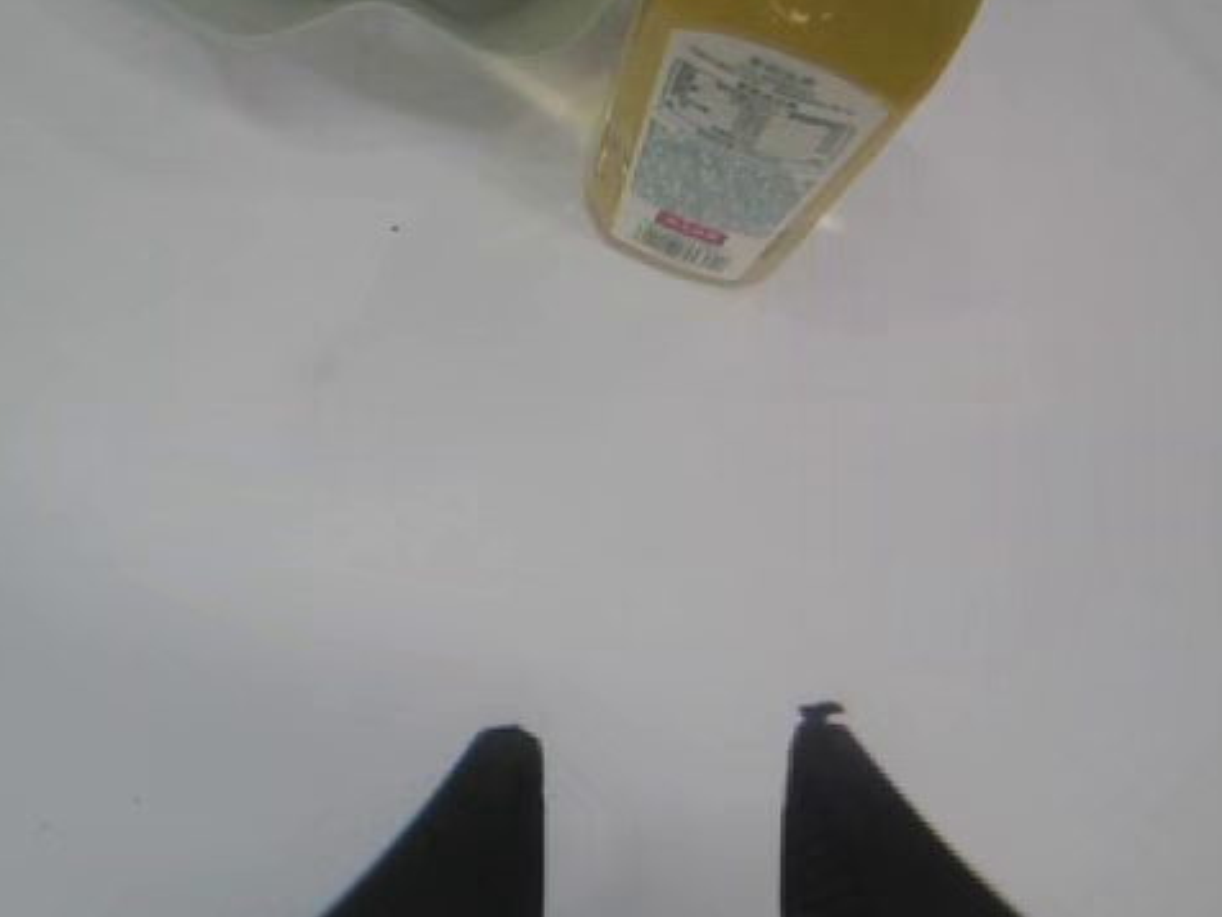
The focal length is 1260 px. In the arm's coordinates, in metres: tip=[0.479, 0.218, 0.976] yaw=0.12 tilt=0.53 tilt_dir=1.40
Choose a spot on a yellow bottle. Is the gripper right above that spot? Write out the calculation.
Yellow bottle: at (784, 65)
Going straight down, the gripper lands at: (519, 719)
Error right in the picture: about 0.037 m
Error up in the picture: about 0.121 m
Picture right, in the arm's axes = (cos(yaw), sin(yaw)) = (cos(0.12), sin(0.12)) = (0.993, 0.120)
Picture up, in the arm's axes = (-sin(yaw), cos(yaw)) = (-0.120, 0.993)
Move = error right * picture right + error up * picture up = 0.037 * (0.993, 0.120) + 0.121 * (-0.120, 0.993) = (0.022, 0.125) m
New position = tip + move = (0.479, 0.218) + (0.022, 0.125) = (0.501, 0.343) m
Length of the move = sqrt(0.022^2 + 0.125^2) = 0.127 m
Lined up (within 0.02 m)? 0.127 >= 0.02, so no
